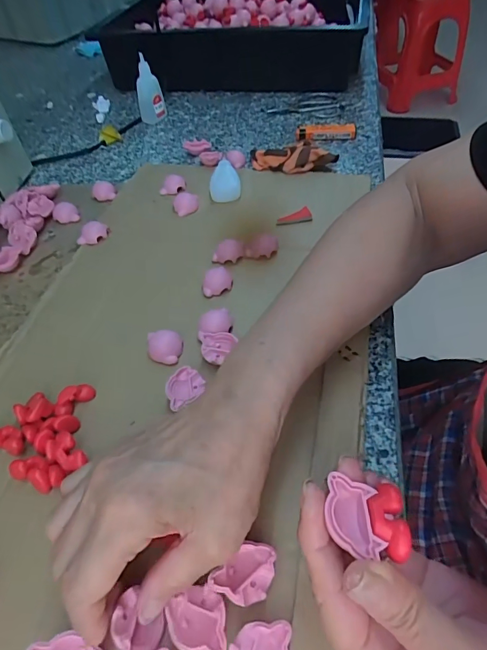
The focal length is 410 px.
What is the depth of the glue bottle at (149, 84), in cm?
58.4
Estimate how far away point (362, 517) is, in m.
0.175
